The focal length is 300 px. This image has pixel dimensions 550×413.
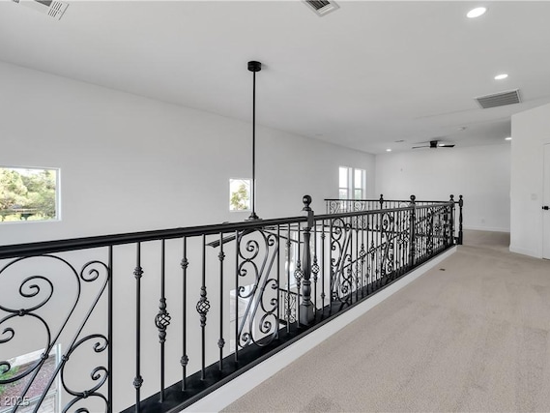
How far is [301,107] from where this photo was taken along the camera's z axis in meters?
5.29

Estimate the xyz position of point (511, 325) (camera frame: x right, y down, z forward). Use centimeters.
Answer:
(203, 102, 246)

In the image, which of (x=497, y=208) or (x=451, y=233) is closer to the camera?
(x=451, y=233)

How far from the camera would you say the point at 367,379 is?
5.98 ft

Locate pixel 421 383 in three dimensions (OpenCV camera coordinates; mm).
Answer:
(902, 1083, 1779)

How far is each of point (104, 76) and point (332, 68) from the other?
2.99m

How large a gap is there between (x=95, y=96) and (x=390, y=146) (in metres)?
7.91

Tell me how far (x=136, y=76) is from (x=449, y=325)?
4575 millimetres

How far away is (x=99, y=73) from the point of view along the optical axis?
12.8ft

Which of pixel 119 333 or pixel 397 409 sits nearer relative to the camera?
pixel 397 409

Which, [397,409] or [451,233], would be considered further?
[451,233]

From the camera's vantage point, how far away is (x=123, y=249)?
14.6 ft

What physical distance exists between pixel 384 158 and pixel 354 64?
26.2 feet

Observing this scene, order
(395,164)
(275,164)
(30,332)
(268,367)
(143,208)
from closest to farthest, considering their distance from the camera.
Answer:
(268,367) < (30,332) < (143,208) < (275,164) < (395,164)

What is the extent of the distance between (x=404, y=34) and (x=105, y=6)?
8.90 ft

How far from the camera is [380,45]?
10.1 feet

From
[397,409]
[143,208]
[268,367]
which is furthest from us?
[143,208]

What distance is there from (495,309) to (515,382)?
125 cm

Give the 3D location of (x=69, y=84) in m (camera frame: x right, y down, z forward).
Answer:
(-2.76, -1.64, 4.05)

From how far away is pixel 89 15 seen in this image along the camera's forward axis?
8.74ft

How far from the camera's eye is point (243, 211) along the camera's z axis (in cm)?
636

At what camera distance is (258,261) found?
6.89m

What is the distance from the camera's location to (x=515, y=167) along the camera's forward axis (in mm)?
5425
